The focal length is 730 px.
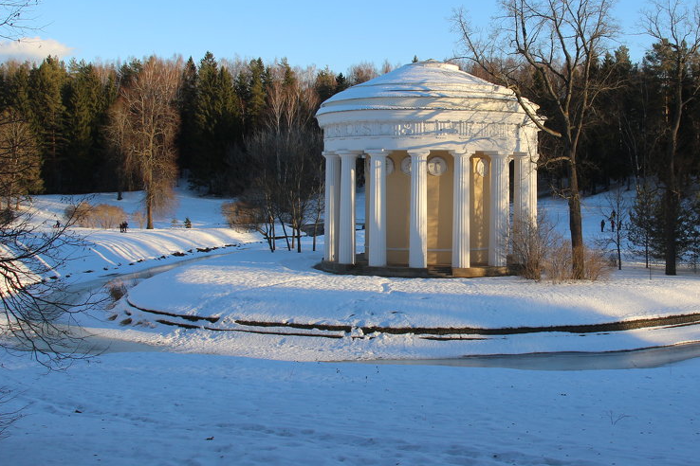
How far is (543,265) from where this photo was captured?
24821 millimetres

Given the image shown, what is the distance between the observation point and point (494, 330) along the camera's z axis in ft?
65.5

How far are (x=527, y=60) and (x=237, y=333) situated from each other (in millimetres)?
14755

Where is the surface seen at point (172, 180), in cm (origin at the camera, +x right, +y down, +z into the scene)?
(-1497, -453, 6433)

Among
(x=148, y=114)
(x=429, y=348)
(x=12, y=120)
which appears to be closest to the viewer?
(x=12, y=120)

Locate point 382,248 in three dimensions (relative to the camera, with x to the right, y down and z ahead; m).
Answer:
(1.22, 0.57, 26.84)

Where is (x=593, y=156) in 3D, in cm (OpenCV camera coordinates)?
(2102, -660, 6123)

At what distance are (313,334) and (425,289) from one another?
4161mm

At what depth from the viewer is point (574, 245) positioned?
2581 cm

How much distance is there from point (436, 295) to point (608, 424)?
12.6 meters

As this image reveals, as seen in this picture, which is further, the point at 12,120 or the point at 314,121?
the point at 314,121

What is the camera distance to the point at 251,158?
194ft

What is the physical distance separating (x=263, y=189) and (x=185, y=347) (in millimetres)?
25815

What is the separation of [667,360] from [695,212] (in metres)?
16.7

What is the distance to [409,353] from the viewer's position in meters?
18.7

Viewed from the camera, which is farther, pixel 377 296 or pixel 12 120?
pixel 377 296

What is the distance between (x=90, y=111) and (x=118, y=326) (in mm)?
52587

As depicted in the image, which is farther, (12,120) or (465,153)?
(465,153)

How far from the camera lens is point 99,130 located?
72.7 m

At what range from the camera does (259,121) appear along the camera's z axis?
73879mm

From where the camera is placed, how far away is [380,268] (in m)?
26.7

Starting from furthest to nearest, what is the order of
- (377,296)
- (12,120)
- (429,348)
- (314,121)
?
(314,121)
(377,296)
(429,348)
(12,120)

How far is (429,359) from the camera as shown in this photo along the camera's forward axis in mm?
17916
